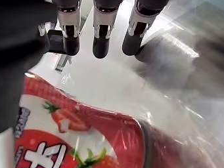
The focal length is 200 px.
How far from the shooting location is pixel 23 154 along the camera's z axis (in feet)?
0.302

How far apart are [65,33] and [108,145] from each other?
0.091 m

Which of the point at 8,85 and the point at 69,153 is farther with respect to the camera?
the point at 69,153

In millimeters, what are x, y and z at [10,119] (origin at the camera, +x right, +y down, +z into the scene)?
(-34, 12, 62)

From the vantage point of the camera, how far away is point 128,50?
0.505ft

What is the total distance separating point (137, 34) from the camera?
149mm

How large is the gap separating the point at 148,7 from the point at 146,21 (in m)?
0.019

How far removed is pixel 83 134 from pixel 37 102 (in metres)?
0.030

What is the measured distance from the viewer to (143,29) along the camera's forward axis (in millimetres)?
145

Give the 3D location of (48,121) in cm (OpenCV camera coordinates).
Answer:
(-3.3, 2.0, 9.8)

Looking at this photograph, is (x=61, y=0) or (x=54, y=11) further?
(x=61, y=0)

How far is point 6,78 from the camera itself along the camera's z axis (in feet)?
0.173

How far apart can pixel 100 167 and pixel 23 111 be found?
5.0cm

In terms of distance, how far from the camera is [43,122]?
9.7cm

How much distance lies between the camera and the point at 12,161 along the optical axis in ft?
0.228

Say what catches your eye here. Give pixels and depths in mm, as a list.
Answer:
- gum jar (83, 156): 101 mm

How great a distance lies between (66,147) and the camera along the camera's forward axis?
98 mm
